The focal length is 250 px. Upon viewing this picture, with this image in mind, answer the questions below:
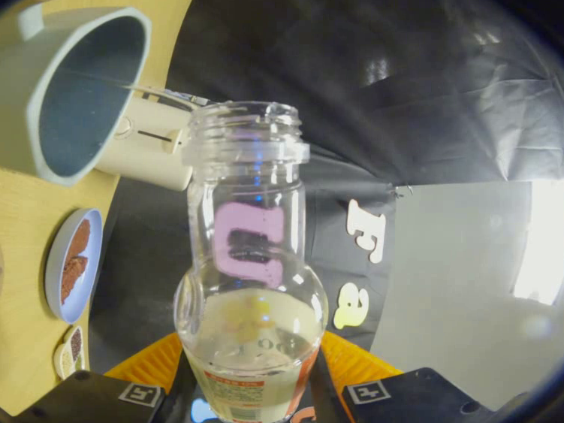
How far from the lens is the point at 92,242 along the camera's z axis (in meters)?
0.34

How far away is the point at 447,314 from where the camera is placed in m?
1.25

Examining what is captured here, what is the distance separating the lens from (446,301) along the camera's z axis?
1287mm

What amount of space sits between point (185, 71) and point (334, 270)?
1128 mm

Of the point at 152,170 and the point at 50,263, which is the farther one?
the point at 152,170

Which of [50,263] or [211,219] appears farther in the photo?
[50,263]

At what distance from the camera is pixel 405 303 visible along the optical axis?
146.9 centimetres

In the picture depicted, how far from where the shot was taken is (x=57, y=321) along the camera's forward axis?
227mm

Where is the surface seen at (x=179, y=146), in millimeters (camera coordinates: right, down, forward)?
(-141, -106, 312)

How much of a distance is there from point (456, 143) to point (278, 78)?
87.8 cm

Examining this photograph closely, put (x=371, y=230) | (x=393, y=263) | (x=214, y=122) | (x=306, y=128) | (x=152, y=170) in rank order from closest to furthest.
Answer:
(x=214, y=122) < (x=152, y=170) < (x=306, y=128) < (x=371, y=230) < (x=393, y=263)

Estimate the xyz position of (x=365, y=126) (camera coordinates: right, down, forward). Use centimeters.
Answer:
(37.2, -43.0, 98.7)

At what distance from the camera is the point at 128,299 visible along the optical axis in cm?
58.7

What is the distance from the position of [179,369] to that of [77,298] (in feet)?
1.19

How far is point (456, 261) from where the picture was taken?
132.5 cm

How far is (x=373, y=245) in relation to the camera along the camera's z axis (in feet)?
4.36

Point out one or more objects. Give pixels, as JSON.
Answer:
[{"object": "cup", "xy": [32, 91]}]

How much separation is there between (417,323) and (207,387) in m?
1.80
